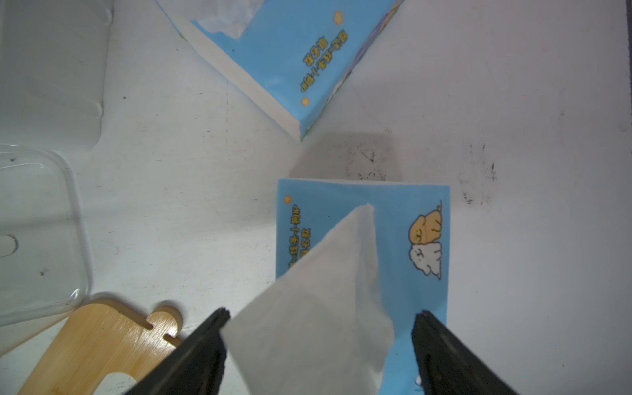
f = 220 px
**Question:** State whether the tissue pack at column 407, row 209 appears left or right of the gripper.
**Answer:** right

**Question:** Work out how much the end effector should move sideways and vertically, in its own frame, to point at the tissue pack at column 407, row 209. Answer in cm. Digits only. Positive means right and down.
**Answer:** (4.8, -2.9)

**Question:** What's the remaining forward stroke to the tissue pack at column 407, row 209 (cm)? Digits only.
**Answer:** 4.1

